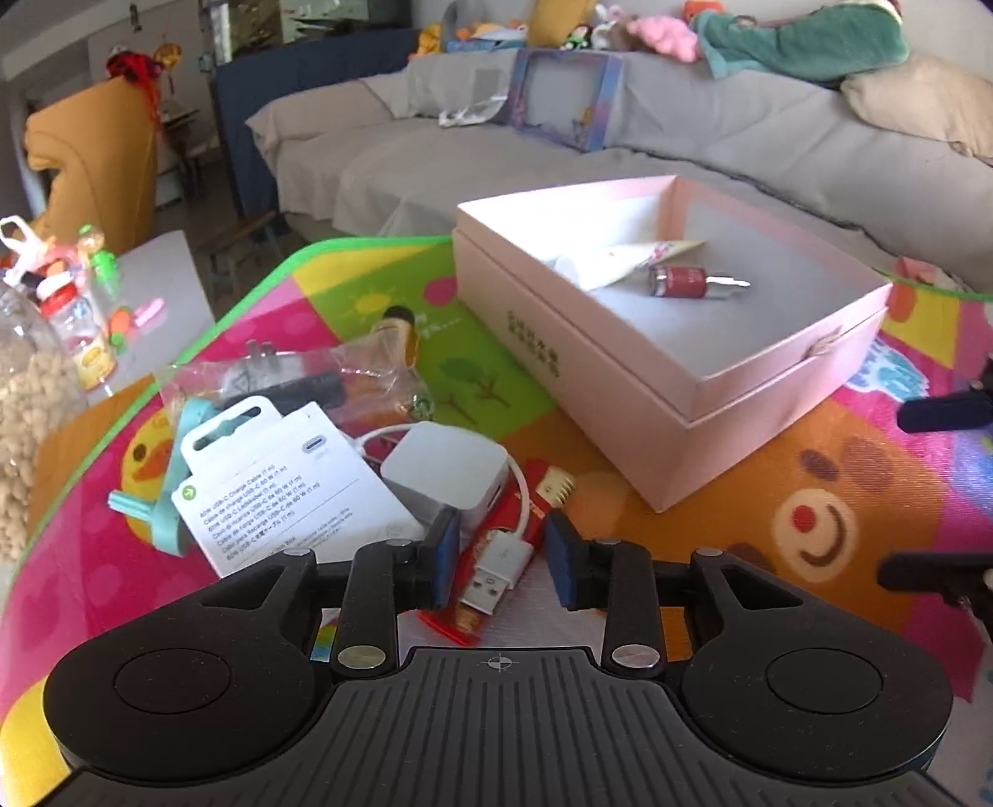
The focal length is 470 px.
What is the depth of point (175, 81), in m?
2.870
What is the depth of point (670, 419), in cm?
15.1
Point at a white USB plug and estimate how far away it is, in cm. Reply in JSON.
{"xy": [497, 568], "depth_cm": 15.5}
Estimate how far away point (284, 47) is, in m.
1.360
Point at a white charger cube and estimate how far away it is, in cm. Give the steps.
Location: (447, 475)
Edge pixels: (404, 435), (493, 500)
Span in the image = √((493 − 404)² + (500 − 435)²) = 110 px
Physical span ≈ 4.3 cm
Depth = focal length × physical span ÷ span in the image = 470 × 4.3 ÷ 110 = 18.4 cm
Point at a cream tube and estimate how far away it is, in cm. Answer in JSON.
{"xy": [633, 261], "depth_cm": 30.0}
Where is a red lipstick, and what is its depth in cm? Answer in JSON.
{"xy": [683, 283], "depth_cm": 28.8}
